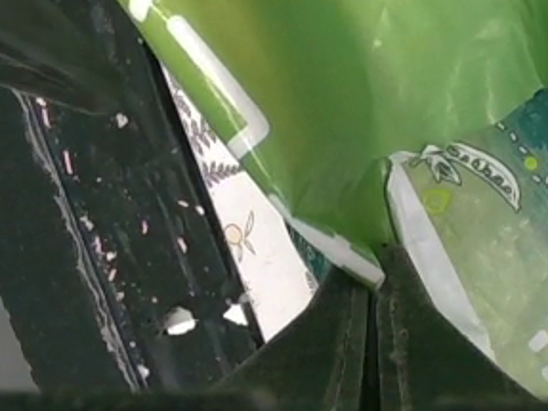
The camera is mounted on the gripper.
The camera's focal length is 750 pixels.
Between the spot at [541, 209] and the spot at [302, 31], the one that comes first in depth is the spot at [302, 31].
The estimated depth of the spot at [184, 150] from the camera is 32.5 cm.
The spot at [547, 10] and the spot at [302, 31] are 4.9 cm apart.
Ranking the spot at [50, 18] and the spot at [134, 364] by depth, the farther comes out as the spot at [134, 364].
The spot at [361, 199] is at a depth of 13.8 cm.
